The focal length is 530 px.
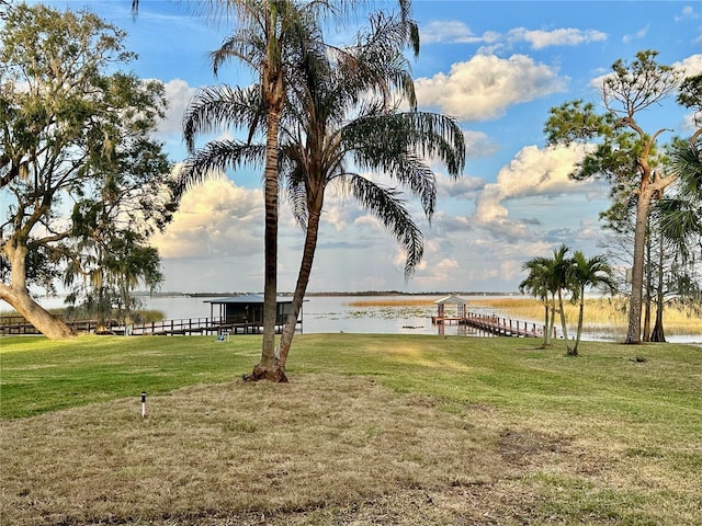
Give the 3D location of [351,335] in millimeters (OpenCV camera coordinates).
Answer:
(27, 3539, 25562)

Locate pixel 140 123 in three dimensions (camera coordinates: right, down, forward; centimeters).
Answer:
(-919, -612, 2305)

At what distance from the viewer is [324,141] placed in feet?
33.9

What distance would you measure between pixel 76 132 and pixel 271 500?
20.0m

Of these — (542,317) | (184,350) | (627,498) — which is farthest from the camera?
(542,317)

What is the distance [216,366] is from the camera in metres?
13.0

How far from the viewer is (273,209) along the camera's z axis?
9.49 m

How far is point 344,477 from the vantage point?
15.9 ft

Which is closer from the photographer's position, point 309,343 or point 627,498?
point 627,498

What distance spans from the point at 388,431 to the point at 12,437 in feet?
14.7

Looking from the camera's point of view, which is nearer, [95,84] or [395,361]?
[395,361]

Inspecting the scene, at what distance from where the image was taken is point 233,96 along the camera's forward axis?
423 inches

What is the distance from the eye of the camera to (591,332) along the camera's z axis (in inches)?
1503

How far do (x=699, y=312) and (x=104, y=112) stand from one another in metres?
29.4

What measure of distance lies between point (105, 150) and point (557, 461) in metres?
20.8

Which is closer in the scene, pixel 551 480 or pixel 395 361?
pixel 551 480

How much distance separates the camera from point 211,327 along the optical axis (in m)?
38.5

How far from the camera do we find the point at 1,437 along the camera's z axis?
6188mm

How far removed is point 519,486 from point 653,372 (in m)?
10.7

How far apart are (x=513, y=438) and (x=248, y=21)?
26.7 ft

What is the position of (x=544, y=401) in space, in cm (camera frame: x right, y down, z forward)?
(327, 234, 890)

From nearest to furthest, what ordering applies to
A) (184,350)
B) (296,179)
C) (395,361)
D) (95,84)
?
(296,179) → (395,361) → (184,350) → (95,84)

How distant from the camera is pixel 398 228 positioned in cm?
1066
